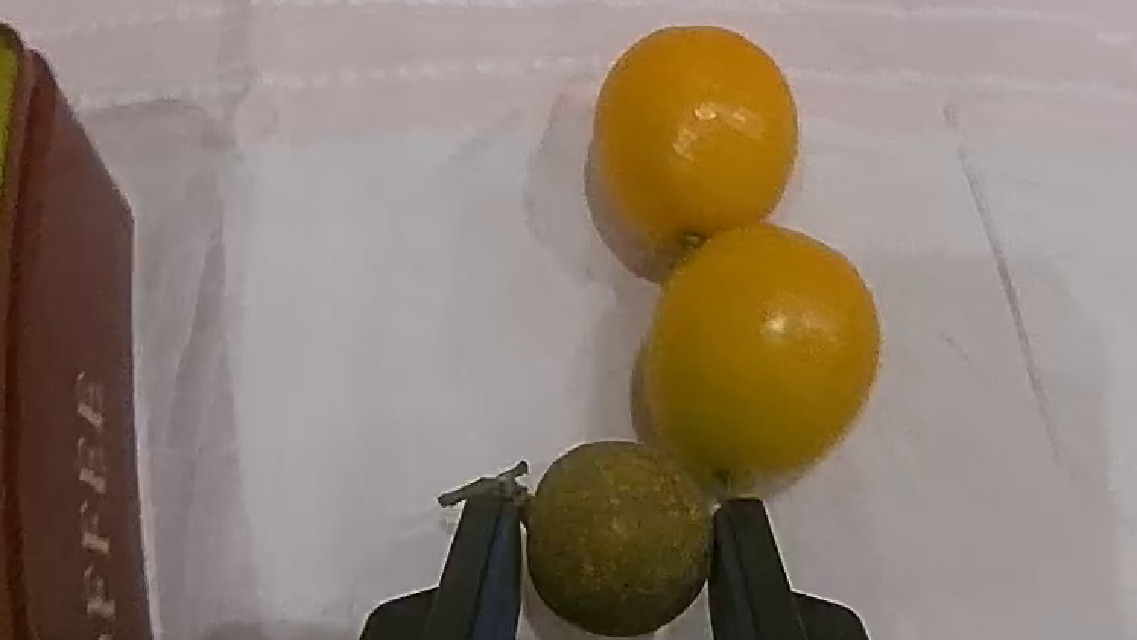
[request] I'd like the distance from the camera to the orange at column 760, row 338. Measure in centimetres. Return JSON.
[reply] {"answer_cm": 13.1}
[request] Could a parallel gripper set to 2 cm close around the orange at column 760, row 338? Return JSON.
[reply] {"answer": false}
